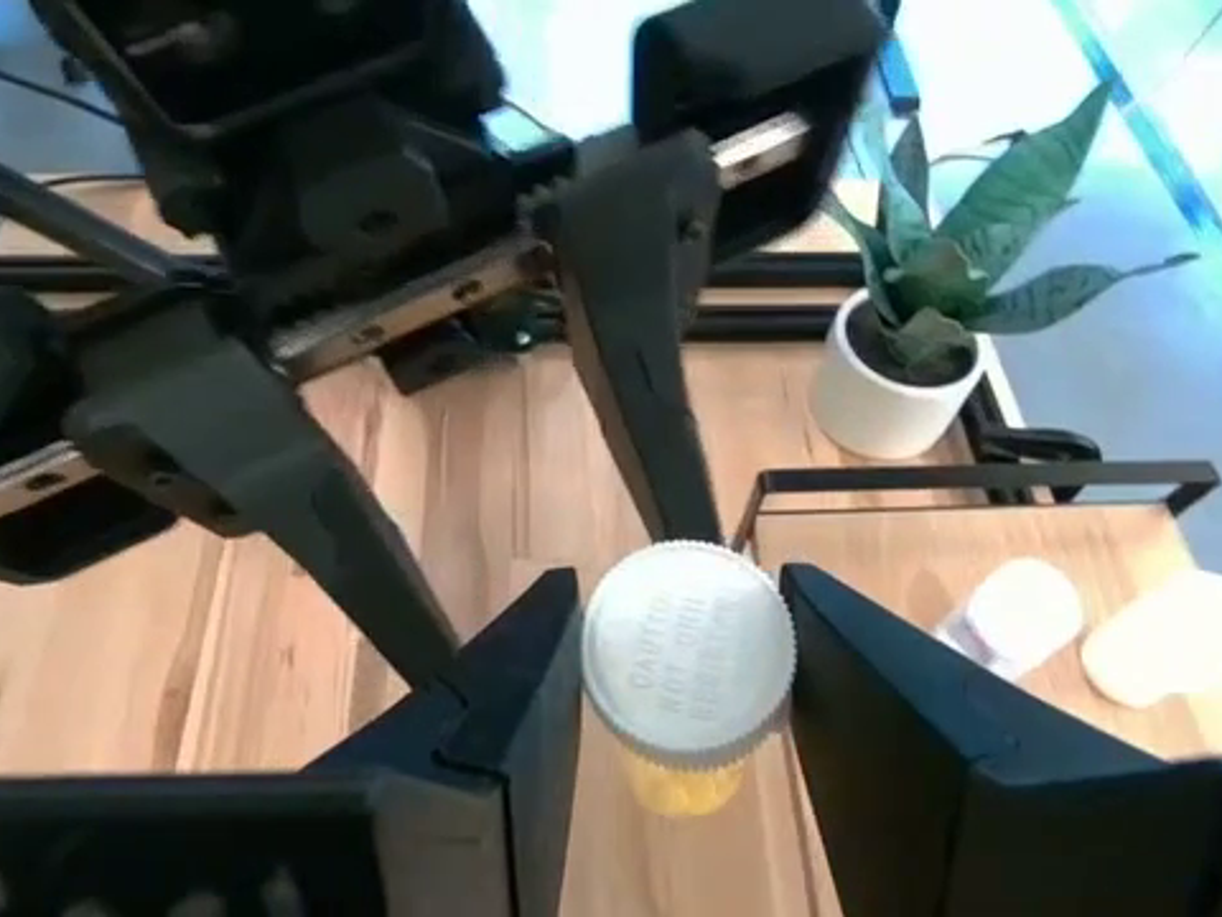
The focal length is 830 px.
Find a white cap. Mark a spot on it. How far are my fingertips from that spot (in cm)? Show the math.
Where the fingertips would meet: at (688, 601), depth ≈ 10.9 cm
White cap: at (686, 627), depth ≈ 9.7 cm
Ahead = object depth − fingertip depth = 9.7 − 10.9 = -1.2 cm
Right of the fingertips ≈ -0.1 cm
Down from the fingertips ≈ 0.1 cm
Total distance = √(ahead² + right² + down²) = √((-1.2)² + (-0.1)² + 0.1²) = 1.2 cm
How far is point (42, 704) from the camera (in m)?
0.447
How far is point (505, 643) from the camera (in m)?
0.082
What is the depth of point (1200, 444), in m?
1.668
